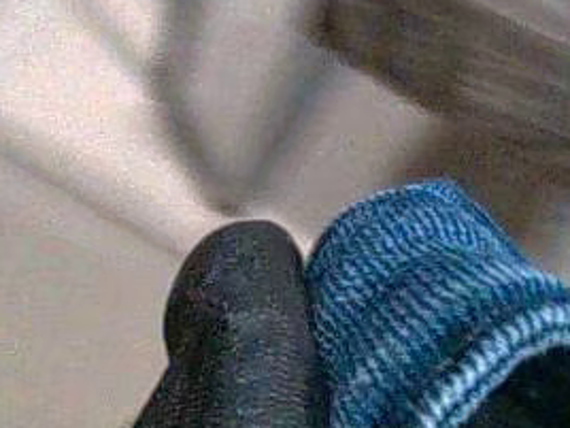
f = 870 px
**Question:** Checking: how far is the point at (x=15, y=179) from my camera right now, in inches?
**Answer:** Depth: 34.5 inches.

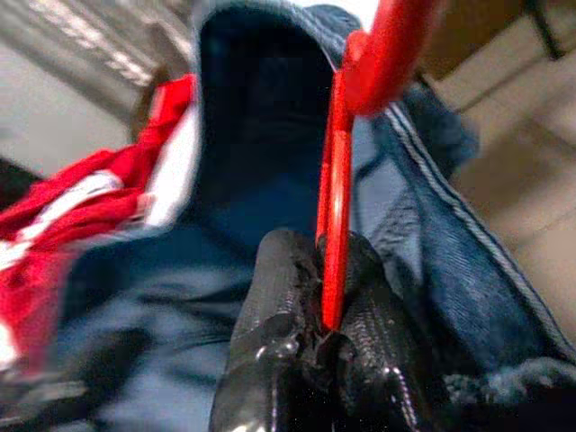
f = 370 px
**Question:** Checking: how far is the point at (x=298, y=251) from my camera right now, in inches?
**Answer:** Depth: 2.9 inches.

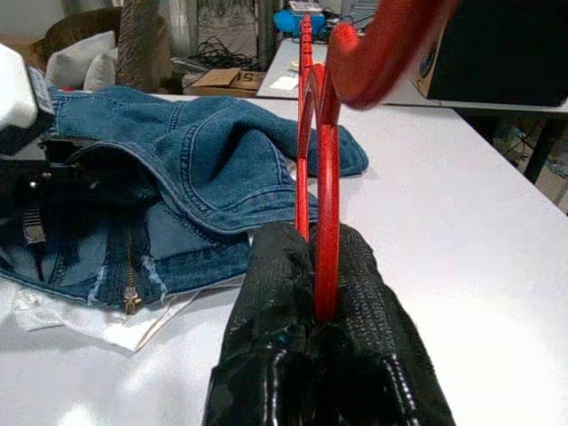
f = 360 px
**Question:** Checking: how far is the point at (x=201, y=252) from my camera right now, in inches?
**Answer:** Depth: 10.9 inches.

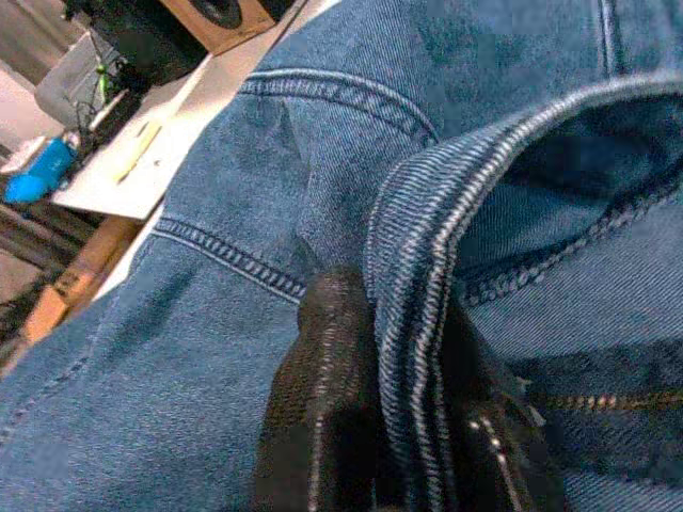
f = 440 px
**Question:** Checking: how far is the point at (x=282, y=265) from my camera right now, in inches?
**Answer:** Depth: 5.2 inches.

